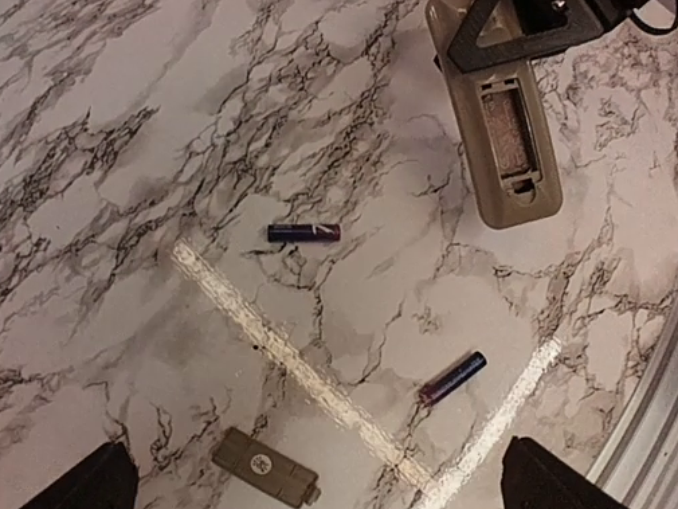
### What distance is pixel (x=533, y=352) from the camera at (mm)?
260mm

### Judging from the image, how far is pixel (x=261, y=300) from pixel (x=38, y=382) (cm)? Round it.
15cm

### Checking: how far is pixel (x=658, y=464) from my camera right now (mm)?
238mm

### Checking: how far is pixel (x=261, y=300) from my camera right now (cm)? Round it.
26cm

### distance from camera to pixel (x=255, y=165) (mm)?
288mm

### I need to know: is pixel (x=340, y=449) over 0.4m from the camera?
No

